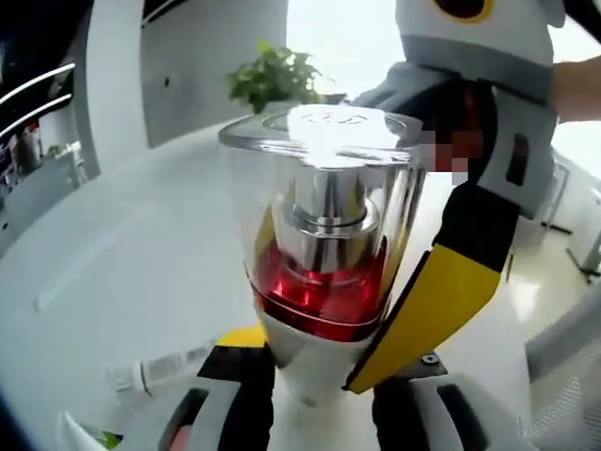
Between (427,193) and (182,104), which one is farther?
(182,104)

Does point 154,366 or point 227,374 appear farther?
point 154,366

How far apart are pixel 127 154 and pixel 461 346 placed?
289.7 cm

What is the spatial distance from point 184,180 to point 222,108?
219.3 centimetres

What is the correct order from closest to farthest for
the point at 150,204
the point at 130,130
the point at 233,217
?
the point at 233,217, the point at 150,204, the point at 130,130

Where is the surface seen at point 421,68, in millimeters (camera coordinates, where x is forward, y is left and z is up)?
(83, -59, 79)

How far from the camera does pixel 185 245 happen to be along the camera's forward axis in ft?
0.907

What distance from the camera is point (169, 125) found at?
2423 mm

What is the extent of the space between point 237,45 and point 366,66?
1312mm

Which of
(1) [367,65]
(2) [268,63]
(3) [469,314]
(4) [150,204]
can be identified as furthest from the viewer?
(1) [367,65]

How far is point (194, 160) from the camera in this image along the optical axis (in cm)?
59.6

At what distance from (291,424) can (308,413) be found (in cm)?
1.5

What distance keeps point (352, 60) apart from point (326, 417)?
221.8 centimetres

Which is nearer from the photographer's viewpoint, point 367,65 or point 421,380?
point 421,380

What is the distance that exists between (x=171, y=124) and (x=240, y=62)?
47.79 inches

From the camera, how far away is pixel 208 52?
1858 mm

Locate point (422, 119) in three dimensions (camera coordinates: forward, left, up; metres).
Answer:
(0.083, -0.053, 0.047)

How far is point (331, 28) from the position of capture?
4.879 ft

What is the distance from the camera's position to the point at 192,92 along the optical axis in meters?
2.151

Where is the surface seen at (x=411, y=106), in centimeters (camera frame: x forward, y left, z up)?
(8.1, -4.6, 5.1)

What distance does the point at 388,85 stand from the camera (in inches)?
3.56

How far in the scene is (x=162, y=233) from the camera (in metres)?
0.300

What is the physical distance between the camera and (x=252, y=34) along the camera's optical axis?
5.507ft
